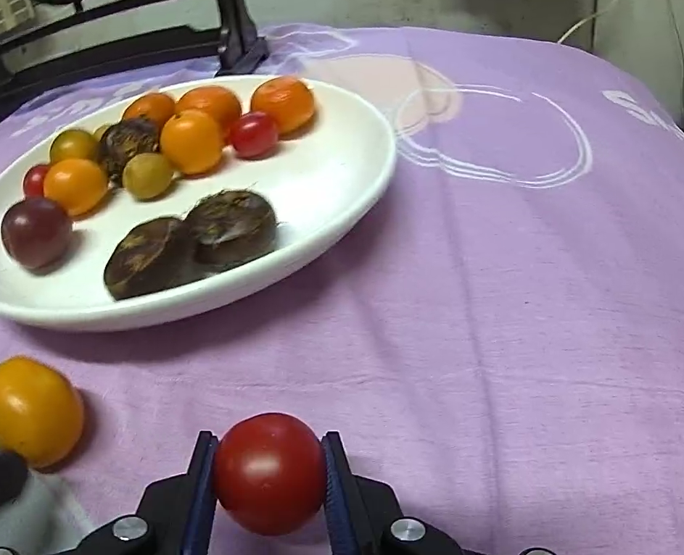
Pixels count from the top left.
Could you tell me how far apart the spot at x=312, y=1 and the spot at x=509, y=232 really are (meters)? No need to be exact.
0.93 m
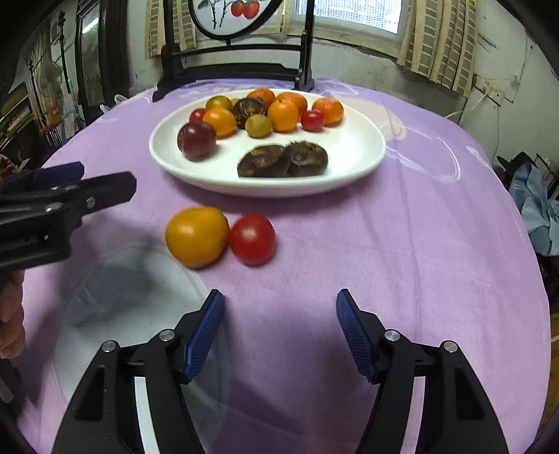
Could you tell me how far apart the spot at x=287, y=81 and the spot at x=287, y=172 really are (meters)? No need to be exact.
0.37 m
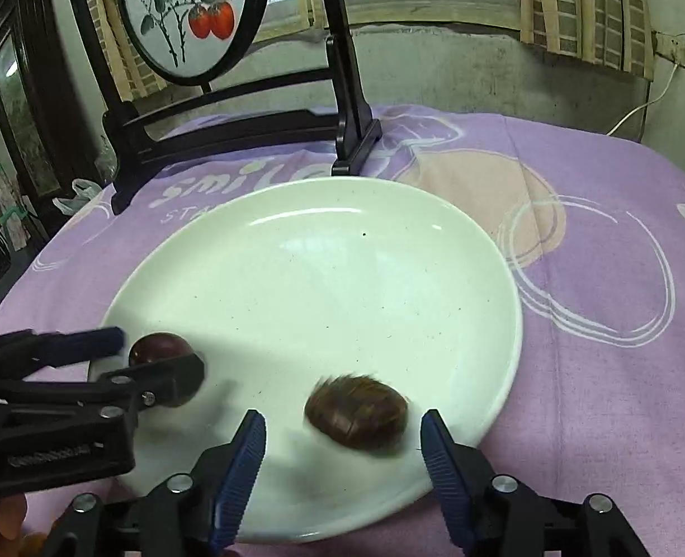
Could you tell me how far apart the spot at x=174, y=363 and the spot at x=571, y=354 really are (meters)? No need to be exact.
0.21 m
